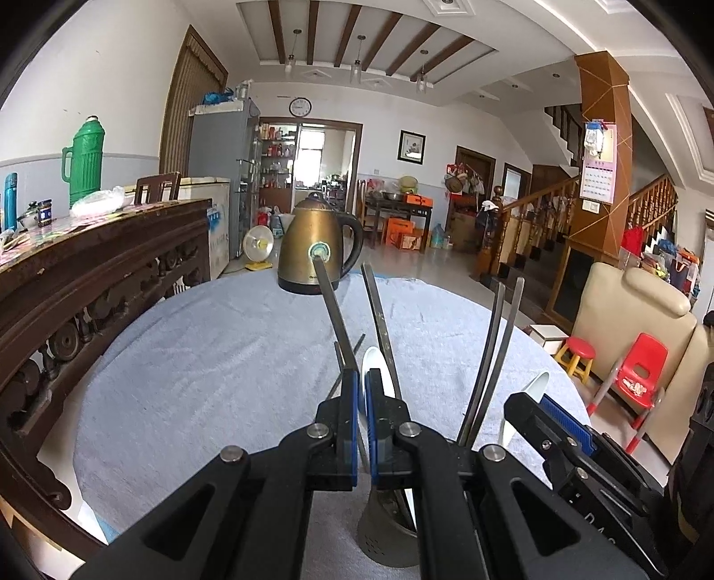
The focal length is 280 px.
### Which is nearer to us in this shot, the spot at pixel 278,238 or the dark grey utensil holder at 379,540?
The dark grey utensil holder at 379,540.

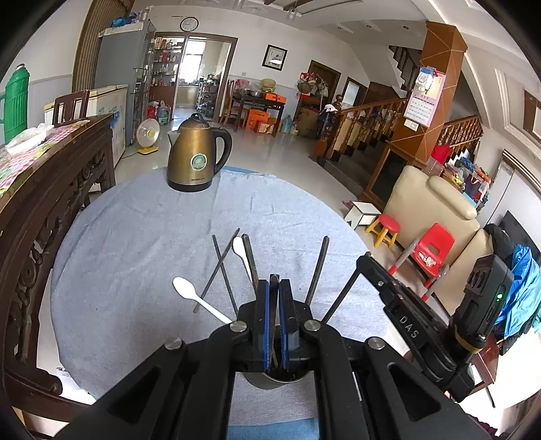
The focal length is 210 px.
### Which is nearer to us in this shot, the brass kettle at 196,159 or the dark chopstick at 274,280?
The dark chopstick.

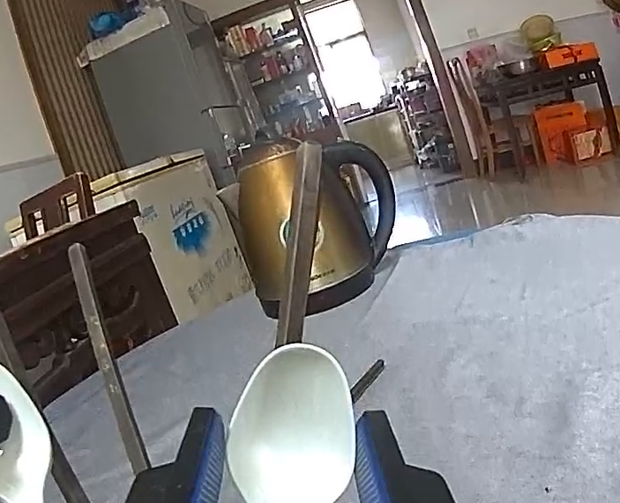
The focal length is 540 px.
### Which is nearer to us in this shot, the spot at pixel 558,192 or the dark stick at 368,376?
The dark stick at 368,376.

